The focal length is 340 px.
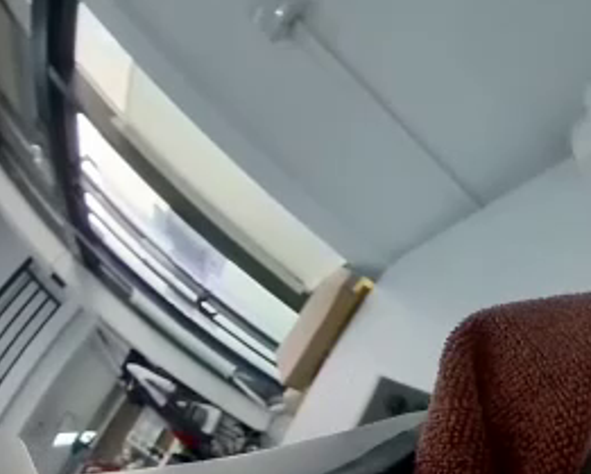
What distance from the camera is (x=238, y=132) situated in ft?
2.662

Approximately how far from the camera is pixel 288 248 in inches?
61.27

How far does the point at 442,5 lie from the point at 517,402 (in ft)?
1.747

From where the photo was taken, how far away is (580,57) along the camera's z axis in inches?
12.60

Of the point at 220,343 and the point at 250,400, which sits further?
the point at 250,400

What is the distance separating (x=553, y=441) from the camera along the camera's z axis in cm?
5.1

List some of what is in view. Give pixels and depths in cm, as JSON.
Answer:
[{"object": "red cloth", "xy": [510, 398], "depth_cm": 6.1}]

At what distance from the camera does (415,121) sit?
55.0 cm

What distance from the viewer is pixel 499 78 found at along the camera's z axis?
0.417 meters

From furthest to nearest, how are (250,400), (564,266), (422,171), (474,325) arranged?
(250,400) → (422,171) → (564,266) → (474,325)

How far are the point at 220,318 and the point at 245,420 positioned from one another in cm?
167.7

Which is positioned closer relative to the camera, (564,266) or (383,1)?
(564,266)

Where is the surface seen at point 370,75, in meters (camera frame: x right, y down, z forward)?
(0.106, -0.272, 0.554)

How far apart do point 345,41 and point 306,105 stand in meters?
0.150

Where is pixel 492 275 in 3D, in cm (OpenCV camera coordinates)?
(21.6, 4.5, 34.2)

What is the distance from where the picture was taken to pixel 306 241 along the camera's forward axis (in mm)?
1438

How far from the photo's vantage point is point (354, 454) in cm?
7.8

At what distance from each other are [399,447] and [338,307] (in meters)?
0.675
